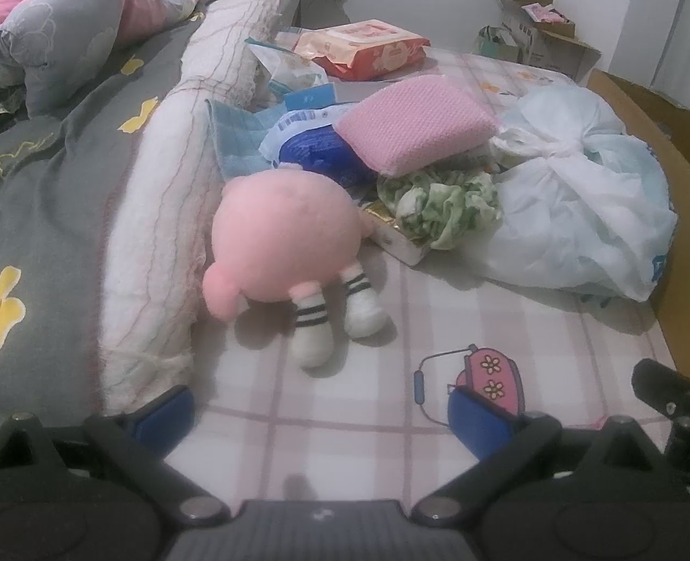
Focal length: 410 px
(1) Determine whether the grey quilt seen at (25, 208) is positioned at a distance of less than 0.18 m from the camera.
Solution: No.
(2) Estimate how far from the lens the white ridged blanket seen at (166, 196) is. (Unit: meters) Just the number.
Solution: 0.248
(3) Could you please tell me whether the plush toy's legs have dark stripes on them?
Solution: Yes, its white legs have dark stripes.
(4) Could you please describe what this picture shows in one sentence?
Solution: A gripper is reaching over a bed with a checked sheet, where a round pink plush toy lies near a pink cushion-like item, a tied white plastic bag and other household things, with a dark grey flowered cover to the left.
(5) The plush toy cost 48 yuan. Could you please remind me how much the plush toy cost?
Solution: It cost 48 yuan.
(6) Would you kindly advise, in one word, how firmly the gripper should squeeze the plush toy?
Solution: Gently
